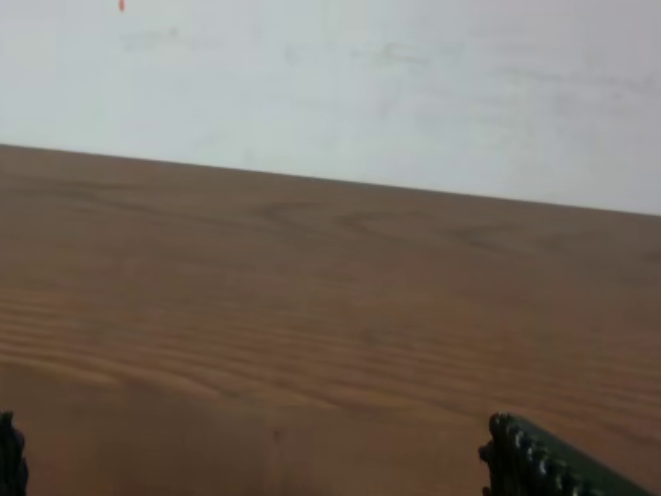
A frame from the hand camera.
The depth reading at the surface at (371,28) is 539mm.
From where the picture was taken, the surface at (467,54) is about 559mm away.
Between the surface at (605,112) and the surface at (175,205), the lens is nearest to the surface at (175,205).
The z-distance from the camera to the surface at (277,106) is 571mm.
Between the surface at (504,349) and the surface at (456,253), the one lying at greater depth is the surface at (456,253).
